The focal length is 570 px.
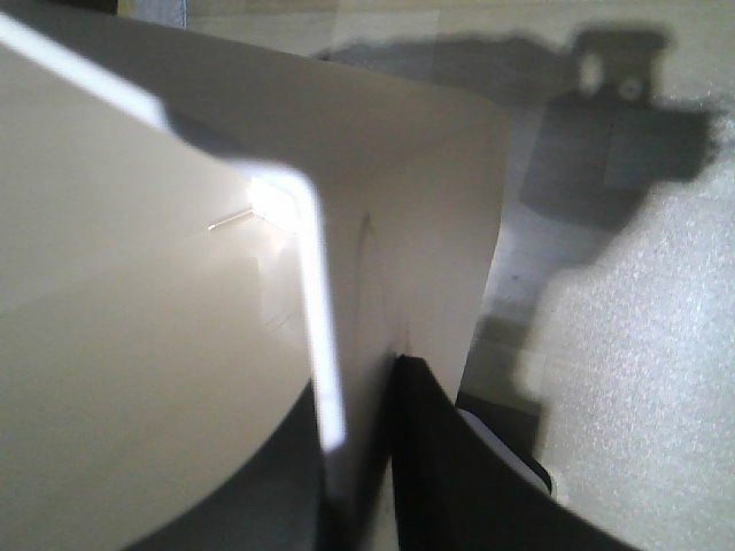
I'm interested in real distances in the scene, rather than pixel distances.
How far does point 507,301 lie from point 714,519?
0.33 m

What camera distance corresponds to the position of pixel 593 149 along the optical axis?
0.69m

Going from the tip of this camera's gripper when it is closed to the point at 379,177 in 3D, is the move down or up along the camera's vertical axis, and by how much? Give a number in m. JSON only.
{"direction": "up", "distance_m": 0.045}

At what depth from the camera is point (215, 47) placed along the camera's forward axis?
0.567 feet

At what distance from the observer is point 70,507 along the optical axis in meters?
0.25

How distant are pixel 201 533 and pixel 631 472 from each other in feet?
2.43

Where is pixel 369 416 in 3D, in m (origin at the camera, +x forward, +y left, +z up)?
(0.105, 0.001, -0.029)

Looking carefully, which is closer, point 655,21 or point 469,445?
point 469,445

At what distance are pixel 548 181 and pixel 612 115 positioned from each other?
0.340ft

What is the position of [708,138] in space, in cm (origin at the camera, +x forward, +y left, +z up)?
(63.5, -36.8, 13.0)

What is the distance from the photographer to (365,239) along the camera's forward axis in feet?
0.35

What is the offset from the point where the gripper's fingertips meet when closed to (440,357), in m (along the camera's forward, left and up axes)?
(0.096, -0.026, -0.008)

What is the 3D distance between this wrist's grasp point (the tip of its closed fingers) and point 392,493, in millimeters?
24

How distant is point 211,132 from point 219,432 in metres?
0.26

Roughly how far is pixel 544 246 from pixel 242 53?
591 mm

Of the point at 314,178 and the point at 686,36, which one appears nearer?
the point at 314,178

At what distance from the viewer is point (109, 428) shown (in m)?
0.29

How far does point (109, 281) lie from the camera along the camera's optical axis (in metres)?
0.37

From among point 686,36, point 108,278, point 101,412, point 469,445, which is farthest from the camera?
point 686,36

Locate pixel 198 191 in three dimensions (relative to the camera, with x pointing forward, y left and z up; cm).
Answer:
(48.2, 14.7, 5.5)

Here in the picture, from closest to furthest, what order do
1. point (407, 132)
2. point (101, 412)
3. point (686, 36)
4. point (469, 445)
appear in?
1. point (469, 445)
2. point (407, 132)
3. point (101, 412)
4. point (686, 36)

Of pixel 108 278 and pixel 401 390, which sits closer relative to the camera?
pixel 401 390

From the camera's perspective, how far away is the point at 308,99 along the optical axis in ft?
0.47

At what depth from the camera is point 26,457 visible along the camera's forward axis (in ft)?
0.83

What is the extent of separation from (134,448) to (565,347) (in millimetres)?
555

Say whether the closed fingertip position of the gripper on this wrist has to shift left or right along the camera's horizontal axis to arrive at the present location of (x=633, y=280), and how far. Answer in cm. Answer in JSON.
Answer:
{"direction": "right", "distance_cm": 30.5}

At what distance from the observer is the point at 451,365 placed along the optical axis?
0.25 metres
